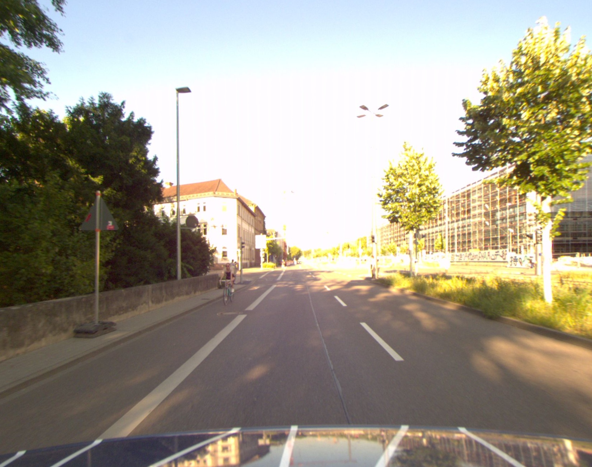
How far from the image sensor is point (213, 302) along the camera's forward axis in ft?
43.2

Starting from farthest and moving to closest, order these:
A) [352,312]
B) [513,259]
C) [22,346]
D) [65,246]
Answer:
[513,259], [352,312], [65,246], [22,346]

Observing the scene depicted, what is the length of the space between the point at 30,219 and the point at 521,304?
11.4 m

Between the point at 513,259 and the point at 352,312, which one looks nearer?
the point at 352,312

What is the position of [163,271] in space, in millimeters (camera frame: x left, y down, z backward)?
(5842, 1713, -14194)

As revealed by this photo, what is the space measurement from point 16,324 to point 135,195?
7.72 meters

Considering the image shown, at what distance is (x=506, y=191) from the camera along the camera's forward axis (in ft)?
27.9

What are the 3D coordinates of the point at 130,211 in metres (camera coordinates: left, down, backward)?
(5.99, -0.77, -11.89)

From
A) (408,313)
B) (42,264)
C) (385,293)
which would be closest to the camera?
(42,264)

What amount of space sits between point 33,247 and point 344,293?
11.8 m

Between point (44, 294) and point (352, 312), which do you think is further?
point (352, 312)

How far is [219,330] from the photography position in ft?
26.1

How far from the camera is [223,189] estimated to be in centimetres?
5588

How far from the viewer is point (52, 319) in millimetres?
5870

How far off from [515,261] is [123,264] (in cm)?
5675

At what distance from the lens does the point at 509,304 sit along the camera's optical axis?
792 centimetres

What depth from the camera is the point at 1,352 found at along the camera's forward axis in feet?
15.8

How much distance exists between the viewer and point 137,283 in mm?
11805

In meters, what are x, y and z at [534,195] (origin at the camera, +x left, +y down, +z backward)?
(-5.78, -0.89, -8.08)

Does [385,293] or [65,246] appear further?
[385,293]

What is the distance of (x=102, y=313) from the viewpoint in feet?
24.1

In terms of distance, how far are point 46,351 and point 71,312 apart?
2.89ft

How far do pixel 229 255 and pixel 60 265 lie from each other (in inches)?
1845
